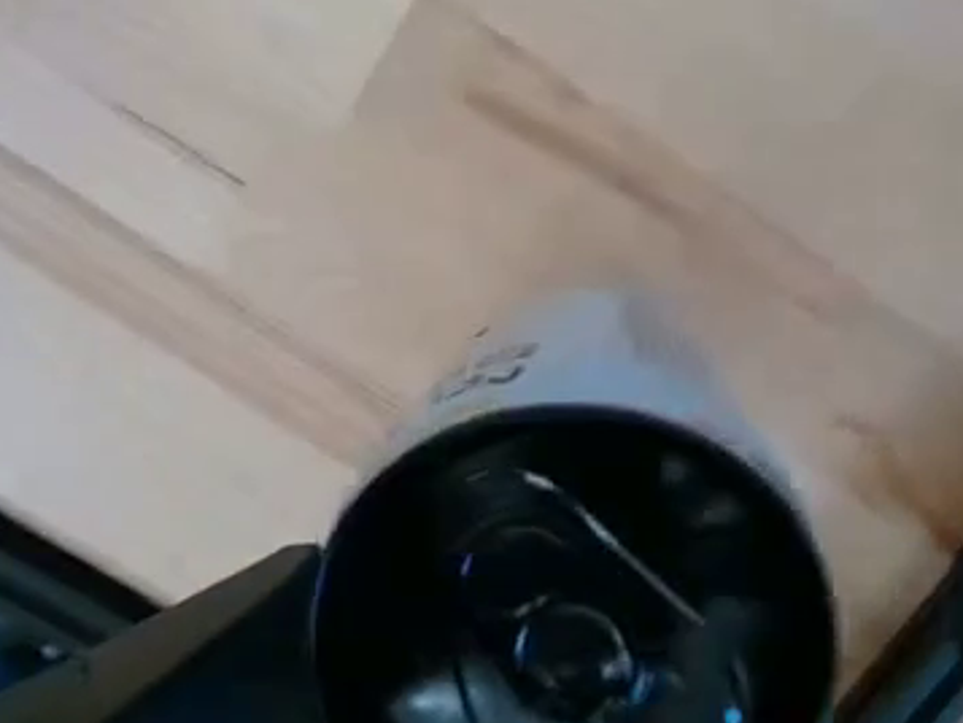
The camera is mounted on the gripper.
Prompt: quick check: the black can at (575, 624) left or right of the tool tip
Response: It's left for the black can at (575, 624).

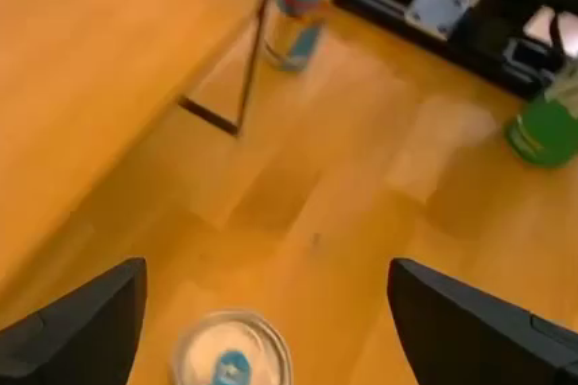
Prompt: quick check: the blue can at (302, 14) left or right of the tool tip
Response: It's right for the blue can at (302, 14).

